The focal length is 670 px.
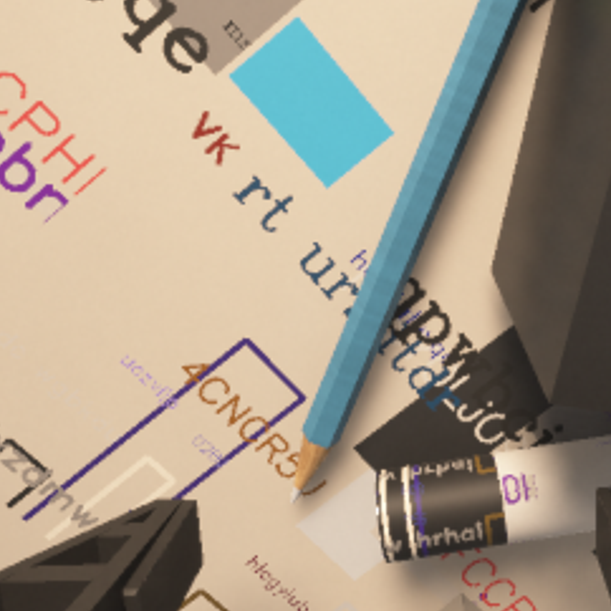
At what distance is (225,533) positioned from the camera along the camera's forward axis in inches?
6.51

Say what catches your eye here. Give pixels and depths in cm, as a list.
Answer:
- battery (523, 493): 13.4 cm
- pencil (433, 167): 12.2 cm

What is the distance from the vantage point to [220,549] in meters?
0.167

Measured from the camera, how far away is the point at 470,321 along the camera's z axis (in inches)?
5.52

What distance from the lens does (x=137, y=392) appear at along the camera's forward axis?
0.155m

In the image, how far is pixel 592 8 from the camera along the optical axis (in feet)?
0.295

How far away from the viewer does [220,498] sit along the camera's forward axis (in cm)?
16.2

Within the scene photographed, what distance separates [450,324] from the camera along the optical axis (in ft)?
0.462
